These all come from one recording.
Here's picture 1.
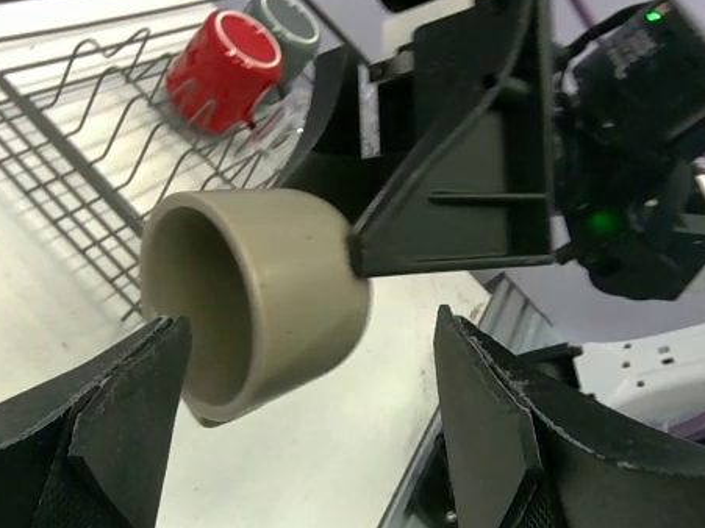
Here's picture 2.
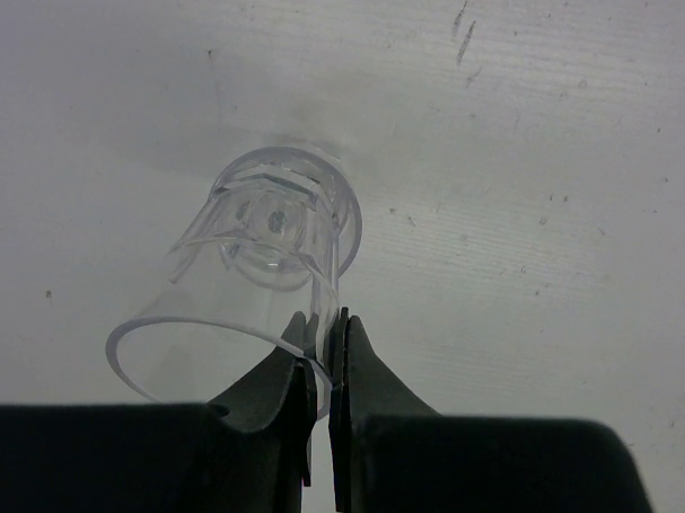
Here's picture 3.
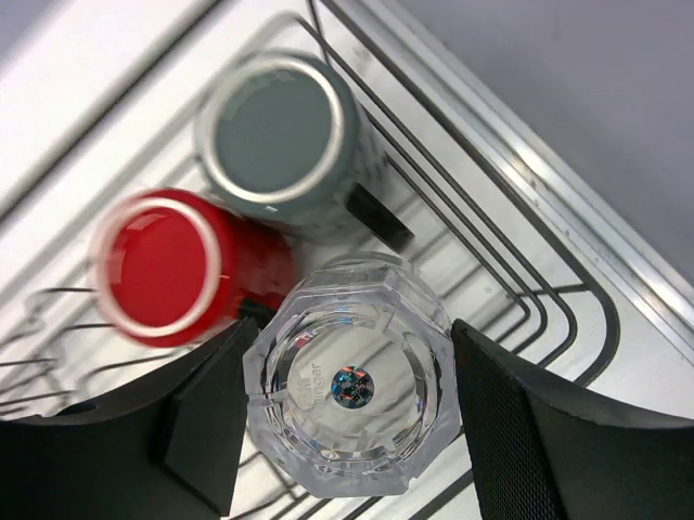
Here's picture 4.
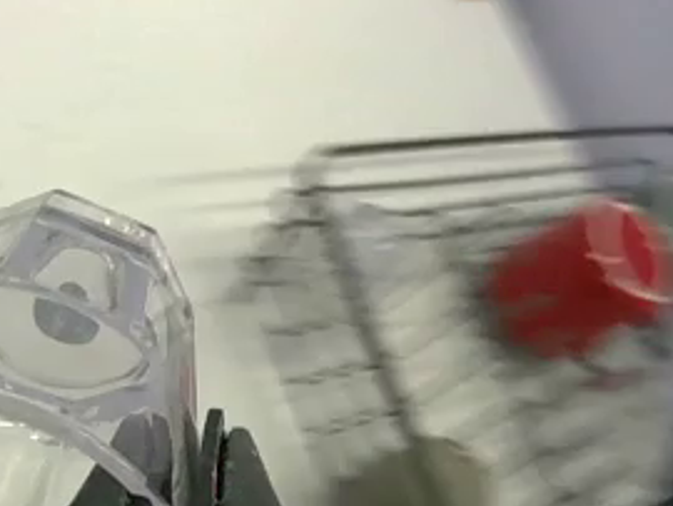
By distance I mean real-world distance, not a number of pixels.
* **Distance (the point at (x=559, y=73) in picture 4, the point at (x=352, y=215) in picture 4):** 33.5 cm
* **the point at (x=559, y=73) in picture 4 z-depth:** 88.9 cm
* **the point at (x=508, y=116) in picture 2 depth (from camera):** 22.4 cm
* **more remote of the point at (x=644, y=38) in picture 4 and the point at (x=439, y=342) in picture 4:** The point at (x=644, y=38) in picture 4
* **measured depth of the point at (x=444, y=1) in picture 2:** 20.6 cm
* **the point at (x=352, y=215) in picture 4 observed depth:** 64.2 cm
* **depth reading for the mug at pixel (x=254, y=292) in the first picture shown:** 15.1 cm
